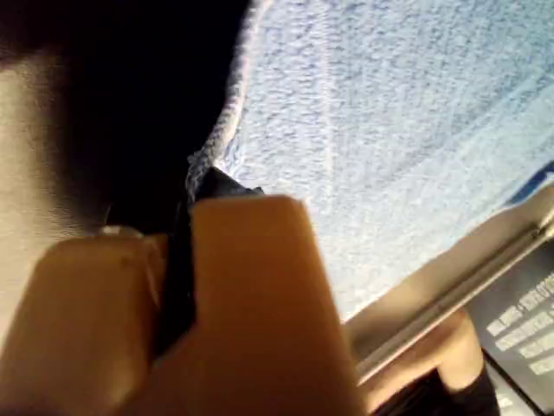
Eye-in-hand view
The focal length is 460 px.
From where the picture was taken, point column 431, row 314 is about 25.6 inches away.
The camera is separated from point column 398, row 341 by 25.8 inches.
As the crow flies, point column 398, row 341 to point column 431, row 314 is 2.4 inches.
